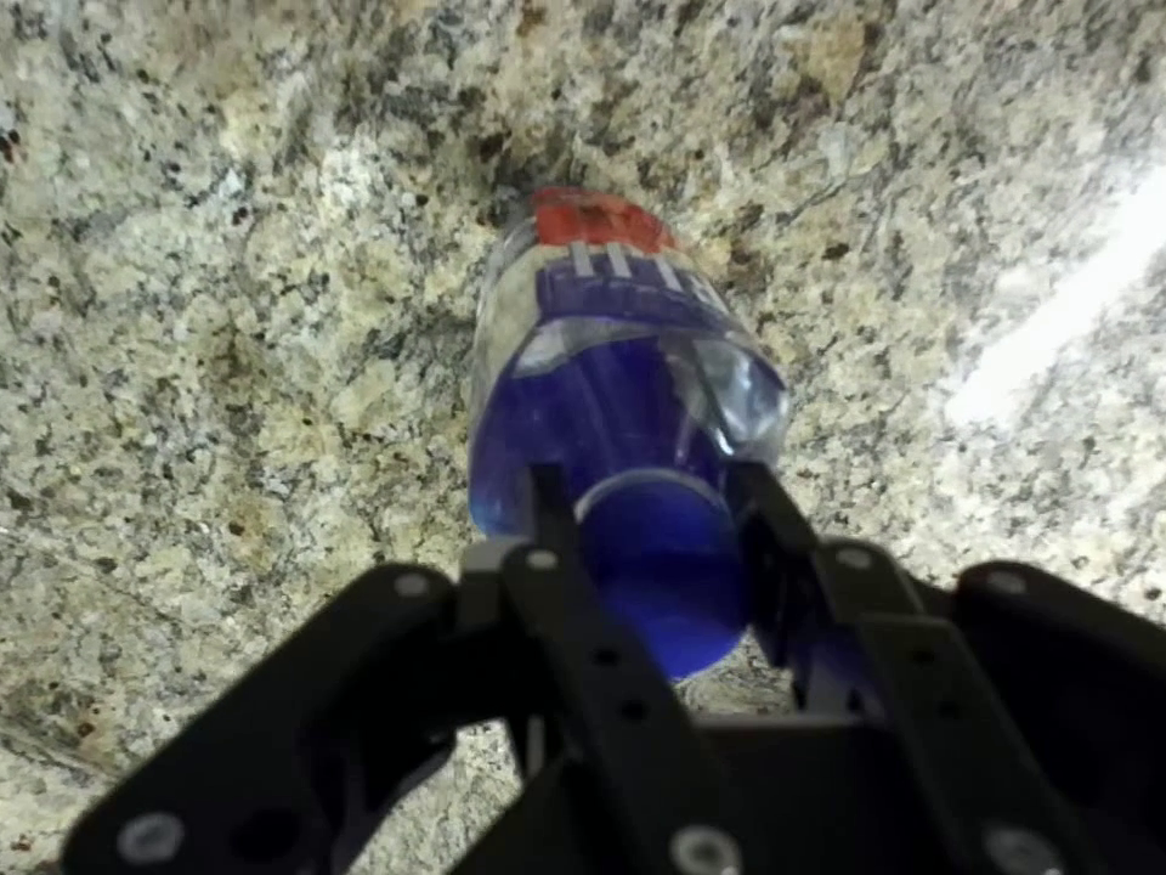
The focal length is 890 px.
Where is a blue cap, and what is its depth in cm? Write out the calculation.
Position in the image: (661, 551)
Opposite edges: (635, 483), (708, 666)
Apparent size = √((708 − 635)² + (666 − 483)²) = 197 px
Real size ≈ 3.4 cm
Distance from the camera = focal length × real size / apparent size = 890 × 3.4 / 197 = 15.4 cm
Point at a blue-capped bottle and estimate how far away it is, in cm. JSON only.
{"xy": [628, 390], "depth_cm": 17.3}
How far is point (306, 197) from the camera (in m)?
0.294
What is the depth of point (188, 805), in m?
0.082
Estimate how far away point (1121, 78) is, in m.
0.274
